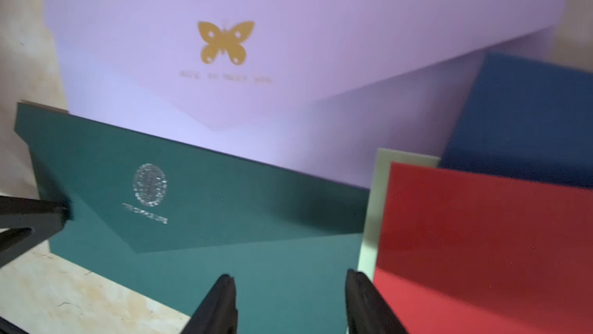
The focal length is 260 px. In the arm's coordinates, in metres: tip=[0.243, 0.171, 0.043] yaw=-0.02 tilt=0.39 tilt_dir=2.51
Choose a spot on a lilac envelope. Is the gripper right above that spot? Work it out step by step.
Lilac envelope: at (343, 75)
Going straight down, the gripper lands at: (315, 234)
Error right in the image ~ 0.011 m
Error up in the image ~ 0.069 m
Image right, in the arm's axes = (cos(yaw), sin(yaw)) = (cos(-0.02), sin(-0.02)) = (1.000, -0.020)
Image up, in the arm's axes = (-sin(yaw), cos(yaw)) = (0.020, 1.000)
Move = error right * image right + error up * image up = 0.011 * (1.000, -0.020) + 0.069 * (0.020, 1.000) = (0.012, 0.069) m
Target = tip + move = (0.243, 0.171) + (0.012, 0.069) = (0.255, 0.240) m
Distance to move = sqrt(0.012**2 + 0.069**2) = 0.070 m
Lined up (within 0.02 m)? 0.070 >= 0.02, so no
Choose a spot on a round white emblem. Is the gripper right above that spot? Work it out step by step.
Round white emblem: at (149, 181)
Going straight down, the gripper lands at: (315, 234)
Error right in the image ~ -0.097 m
Error up in the image ~ 0.012 m
Image right, in the arm's axes = (cos(yaw), sin(yaw)) = (cos(-0.02), sin(-0.02)) = (1.000, -0.020)
Image up, in the arm's axes = (-sin(yaw), cos(yaw)) = (0.020, 1.000)
Move = error right * image right + error up * image up = -0.097 * (1.000, -0.020) + 0.012 * (0.020, 1.000) = (-0.097, 0.014) m
Target = tip + move = (0.243, 0.171) + (-0.097, 0.014) = (0.146, 0.185) m
Distance to move = sqrt((-0.097)**2 + 0.014**2) = 0.098 m
Lined up (within 0.02 m)? 0.098 >= 0.02, so no
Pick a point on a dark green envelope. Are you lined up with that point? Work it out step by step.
Dark green envelope: at (265, 223)
Going straight down, the gripper lands at: (315, 234)
Error right in the image ~ -0.026 m
Error up in the image ~ 0.000 m
Image right, in the arm's axes = (cos(yaw), sin(yaw)) = (cos(-0.02), sin(-0.02)) = (1.000, -0.020)
Image up, in the arm's axes = (-sin(yaw), cos(yaw)) = (0.020, 1.000)
Move = error right * image right + error up * image up = -0.026 * (1.000, -0.020) + 0.000 * (0.020, 1.000) = (-0.026, 0.001) m
Target = tip + move = (0.243, 0.171) + (-0.026, 0.001) = (0.217, 0.172) m
Distance to move = sqrt((-0.026)**2 + 0.001**2) = 0.026 m
Lined up (within 0.02 m)? 0.026 >= 0.02, so no
